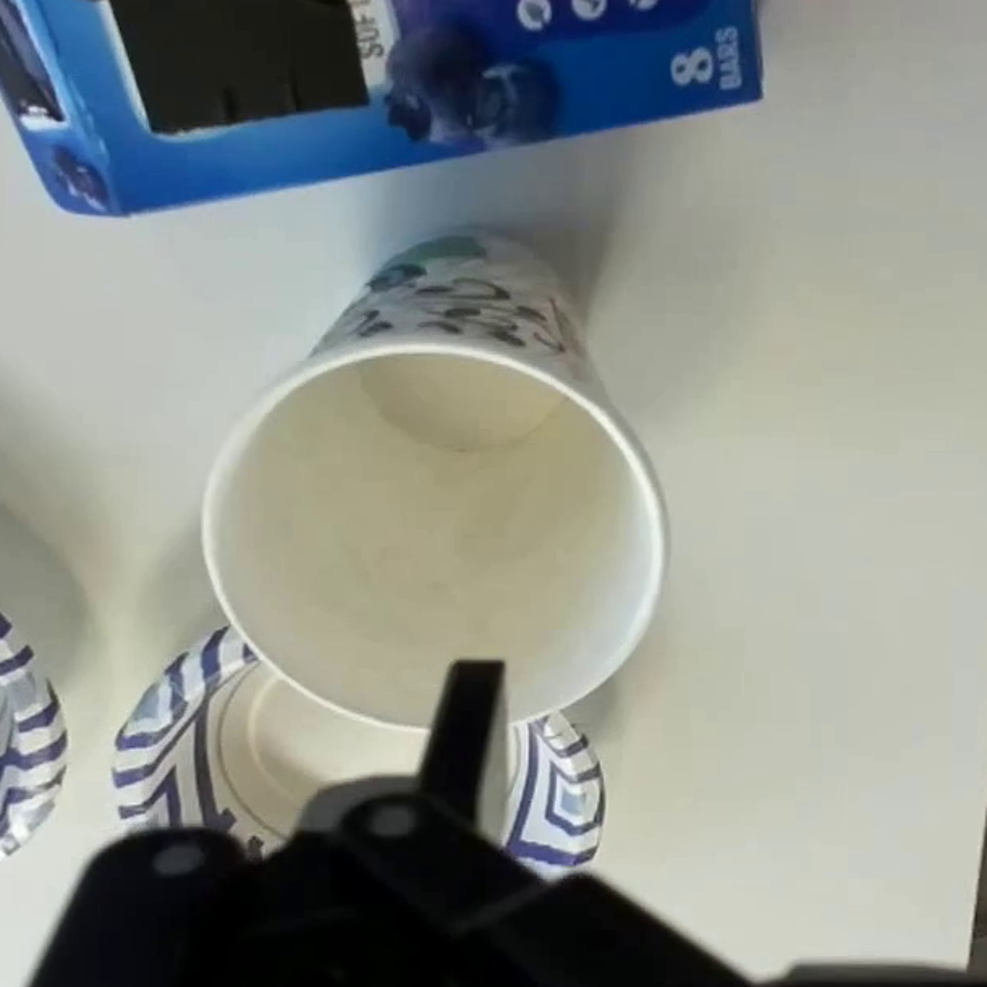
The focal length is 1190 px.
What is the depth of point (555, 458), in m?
0.321
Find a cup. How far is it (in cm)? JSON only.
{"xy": [434, 513], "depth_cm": 32.1}
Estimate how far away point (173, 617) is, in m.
0.370
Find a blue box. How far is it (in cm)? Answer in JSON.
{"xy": [463, 76], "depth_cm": 24.9}
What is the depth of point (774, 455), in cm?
35.0
